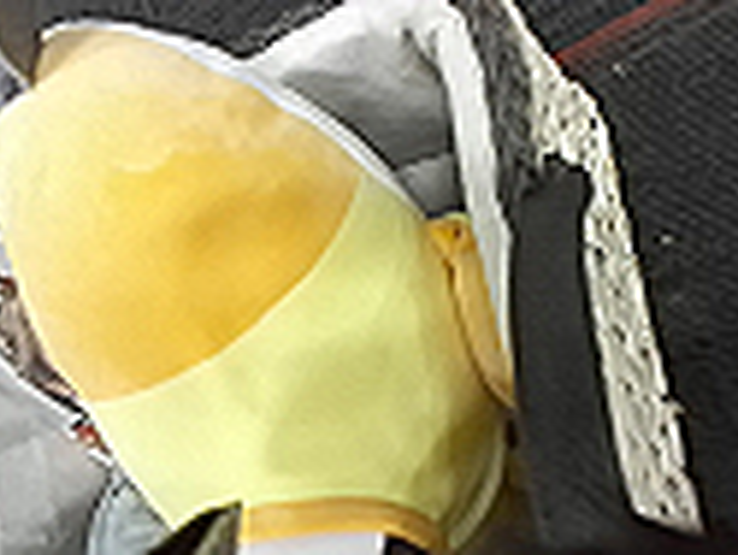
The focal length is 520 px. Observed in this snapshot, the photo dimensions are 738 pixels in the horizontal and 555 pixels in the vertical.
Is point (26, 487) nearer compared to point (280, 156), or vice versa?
point (280, 156)

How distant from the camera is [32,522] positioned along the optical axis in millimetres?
332

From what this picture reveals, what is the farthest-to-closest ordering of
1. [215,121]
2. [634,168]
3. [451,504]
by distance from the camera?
1. [634,168]
2. [451,504]
3. [215,121]

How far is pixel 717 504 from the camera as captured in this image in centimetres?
26.6

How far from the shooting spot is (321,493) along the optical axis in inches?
6.50

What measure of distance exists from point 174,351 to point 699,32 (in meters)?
0.286

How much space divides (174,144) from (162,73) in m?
0.021

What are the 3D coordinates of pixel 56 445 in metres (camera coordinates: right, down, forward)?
(-0.225, 0.121, 0.352)

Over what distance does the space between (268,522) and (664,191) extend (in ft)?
0.809

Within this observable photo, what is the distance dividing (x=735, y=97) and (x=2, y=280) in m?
0.361

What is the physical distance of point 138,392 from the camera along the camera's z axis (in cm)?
15.4

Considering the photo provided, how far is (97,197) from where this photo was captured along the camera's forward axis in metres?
0.135

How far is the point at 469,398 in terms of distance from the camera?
0.193 m

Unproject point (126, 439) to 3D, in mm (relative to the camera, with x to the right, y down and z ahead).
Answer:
(-80, 54, 164)

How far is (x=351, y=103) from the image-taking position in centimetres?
20.6

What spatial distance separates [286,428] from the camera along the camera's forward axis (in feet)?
0.522

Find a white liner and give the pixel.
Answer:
(469,180)

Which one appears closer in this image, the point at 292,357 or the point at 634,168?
the point at 292,357

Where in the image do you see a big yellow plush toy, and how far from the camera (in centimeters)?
(239, 298), 14.9 centimeters
